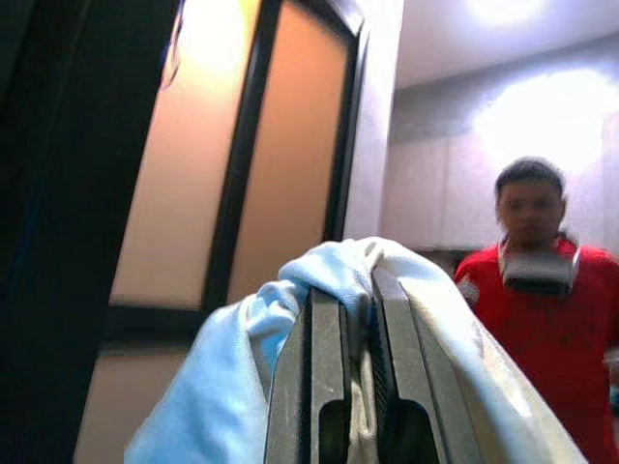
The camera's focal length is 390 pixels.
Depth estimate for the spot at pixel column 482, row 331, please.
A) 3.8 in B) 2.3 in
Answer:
A
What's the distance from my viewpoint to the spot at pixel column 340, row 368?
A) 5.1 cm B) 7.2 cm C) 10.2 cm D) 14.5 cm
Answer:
B
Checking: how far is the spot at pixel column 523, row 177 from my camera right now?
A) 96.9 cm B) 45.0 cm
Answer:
A
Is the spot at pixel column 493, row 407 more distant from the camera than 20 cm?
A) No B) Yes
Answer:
A
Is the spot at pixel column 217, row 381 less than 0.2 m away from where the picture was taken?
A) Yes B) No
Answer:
A
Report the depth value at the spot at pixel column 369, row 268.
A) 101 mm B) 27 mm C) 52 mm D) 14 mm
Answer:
A
